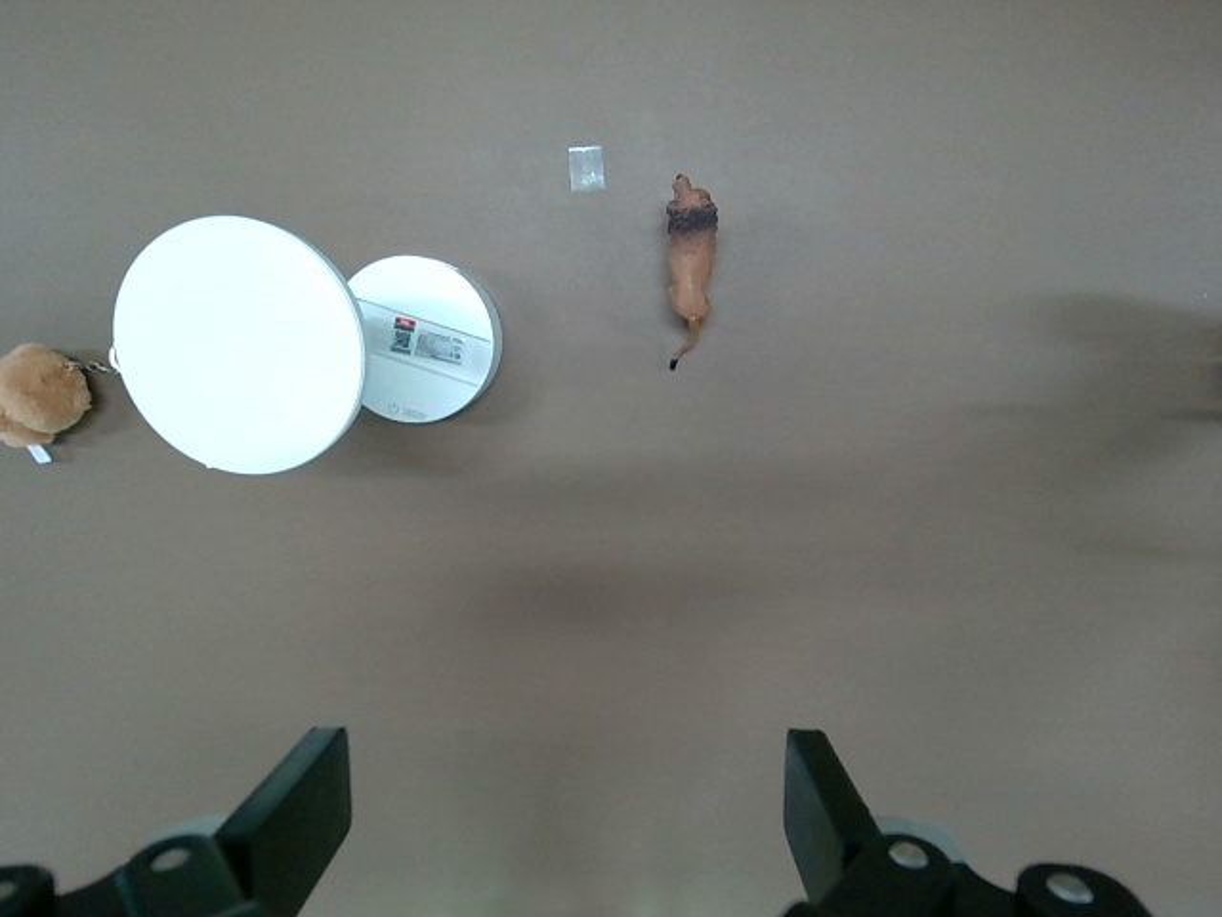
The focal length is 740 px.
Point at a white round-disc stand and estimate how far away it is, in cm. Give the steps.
Location: (249, 352)
Edge pixels: (277, 470), (324, 257)
Apparent span = √((324 - 277)² + (470 - 257)²) = 218 px
Physical span ≈ 10.1 cm
Distance = focal length · physical span / apparent span = 740 · 10.1 / 218 = 34.3 cm
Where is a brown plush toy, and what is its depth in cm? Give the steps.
Location: (44, 392)
Edge pixels: (45, 348), (45, 442)
Apparent span = 442 - 348 = 94 px
Physical span ≈ 7.1 cm
Distance = focal length · physical span / apparent span = 740 · 7.1 / 94 = 55.9 cm
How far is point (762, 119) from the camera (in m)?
0.52
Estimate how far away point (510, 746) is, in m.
0.62
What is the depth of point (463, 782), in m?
0.63
